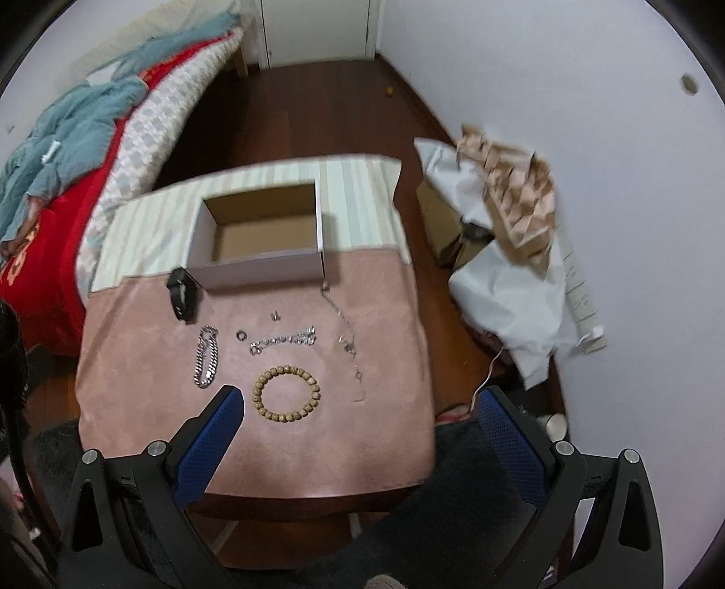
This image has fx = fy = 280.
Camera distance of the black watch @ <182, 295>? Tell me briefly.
32.1 cm or so.
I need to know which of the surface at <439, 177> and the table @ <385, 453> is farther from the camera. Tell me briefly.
The surface at <439, 177>.
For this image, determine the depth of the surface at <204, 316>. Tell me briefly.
It's roughly 34.9 cm from the lens.
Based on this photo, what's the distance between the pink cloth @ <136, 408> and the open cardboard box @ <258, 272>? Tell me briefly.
Roughly 27.9 cm.
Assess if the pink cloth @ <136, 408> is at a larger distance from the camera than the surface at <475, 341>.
No
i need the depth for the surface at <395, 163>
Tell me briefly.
Somewhere near 51.9 cm.
